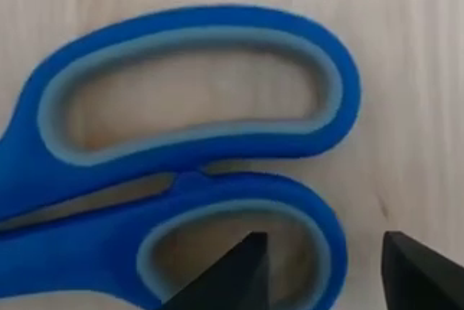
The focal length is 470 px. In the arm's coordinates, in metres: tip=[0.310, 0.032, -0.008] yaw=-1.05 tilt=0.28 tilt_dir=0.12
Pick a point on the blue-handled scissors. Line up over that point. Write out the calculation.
Blue-handled scissors: pixel (90, 173)
Where the gripper would land: (324, 247)
Gap right in the image ≈ -0.050 m
Gap up in the image ≈ 0.019 m
Image right, in the arm's axes = (cos(yaw), sin(yaw)) = (cos(-1.05), sin(-1.05)) = (0.498, -0.867)
Image up, in the arm's axes = (-sin(yaw), cos(yaw)) = (0.867, 0.498)
Move = gap right * image right + gap up * image up = -0.050 * (0.498, -0.867) + 0.019 * (0.867, 0.498) = (-0.008, 0.053) m
Goal = tip + move = (0.310, 0.032) + (-0.008, 0.053) = (0.302, 0.085) m
Distance to move = sqrt((-0.008)^2 + 0.053^2) = 0.054 m
Lined up before moving (within 0.02 m)? 0.054 >= 0.02, so no
